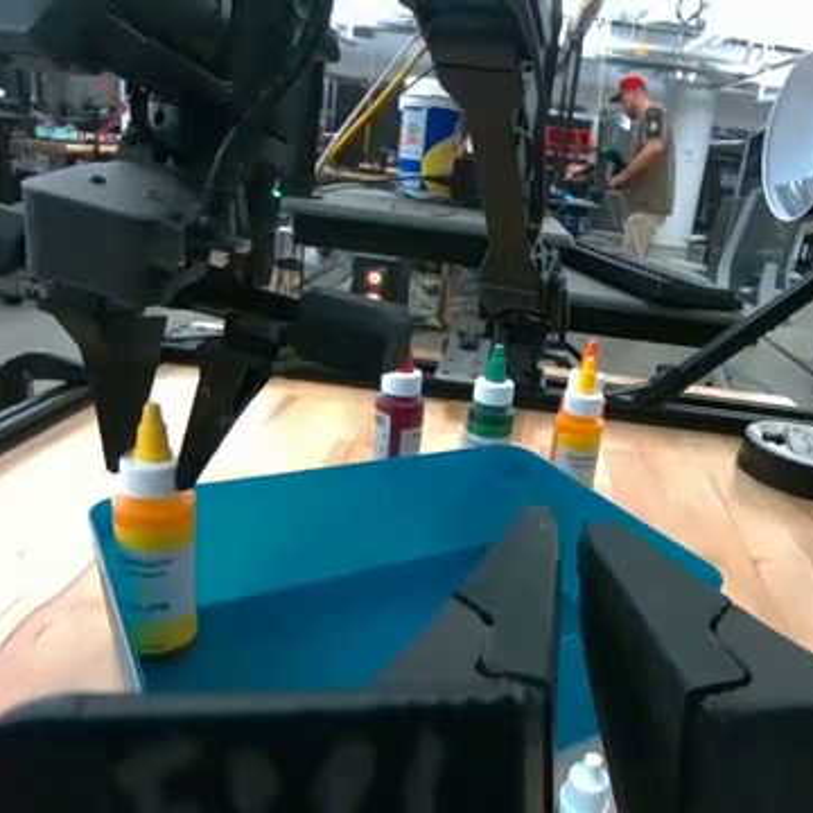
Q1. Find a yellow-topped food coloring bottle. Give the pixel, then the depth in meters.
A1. (x=154, y=534), 0.34 meters

